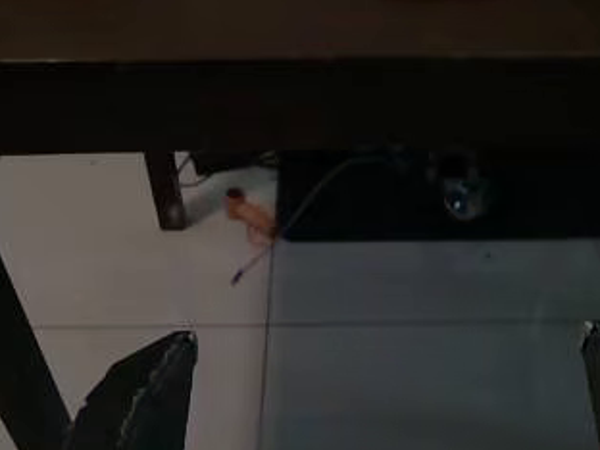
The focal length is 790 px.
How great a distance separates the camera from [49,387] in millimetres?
705

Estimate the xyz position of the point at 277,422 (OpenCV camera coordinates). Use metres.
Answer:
(-0.029, 0.261, 1.023)

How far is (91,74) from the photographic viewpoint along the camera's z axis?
1.457 feet

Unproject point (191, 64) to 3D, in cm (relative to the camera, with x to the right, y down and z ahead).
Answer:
(-5.9, -8.7, 43.3)

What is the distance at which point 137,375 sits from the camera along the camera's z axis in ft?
0.31

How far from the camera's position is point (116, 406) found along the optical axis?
8.7 cm

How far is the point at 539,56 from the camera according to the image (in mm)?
422

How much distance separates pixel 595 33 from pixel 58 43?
0.981 ft

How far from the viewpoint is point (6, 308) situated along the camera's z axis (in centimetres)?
62.5

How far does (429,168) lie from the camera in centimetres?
135.2

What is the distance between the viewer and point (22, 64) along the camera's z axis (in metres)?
0.44

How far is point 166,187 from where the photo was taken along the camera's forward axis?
1.30 metres

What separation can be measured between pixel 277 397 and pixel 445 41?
0.72m

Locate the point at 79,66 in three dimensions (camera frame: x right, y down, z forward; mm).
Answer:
(-120, -87, 436)

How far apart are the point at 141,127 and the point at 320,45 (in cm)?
12.3
